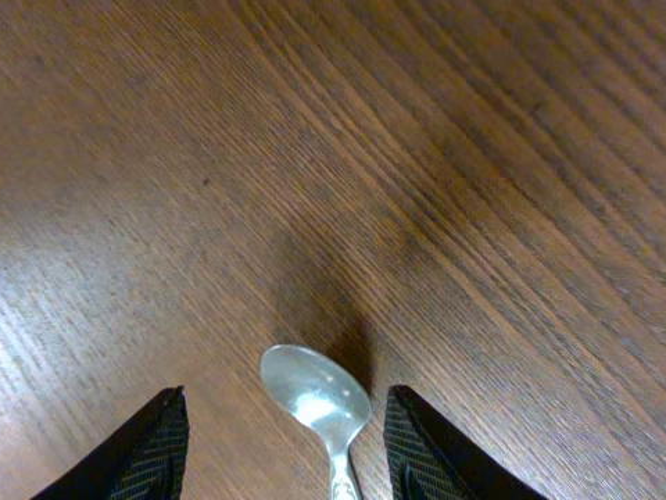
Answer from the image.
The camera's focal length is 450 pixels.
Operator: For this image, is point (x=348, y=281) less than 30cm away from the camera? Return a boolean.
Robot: True
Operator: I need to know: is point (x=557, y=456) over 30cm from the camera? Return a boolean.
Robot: False
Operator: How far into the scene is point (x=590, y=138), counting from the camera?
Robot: Roughly 9.9cm
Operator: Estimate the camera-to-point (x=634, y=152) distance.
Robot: Roughly 9.7cm
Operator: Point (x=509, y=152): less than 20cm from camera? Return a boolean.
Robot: True
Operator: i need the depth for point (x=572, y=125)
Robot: Roughly 9.9cm
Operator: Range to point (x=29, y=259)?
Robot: Roughly 15.0cm
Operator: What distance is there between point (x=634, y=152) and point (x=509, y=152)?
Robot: Roughly 2.3cm
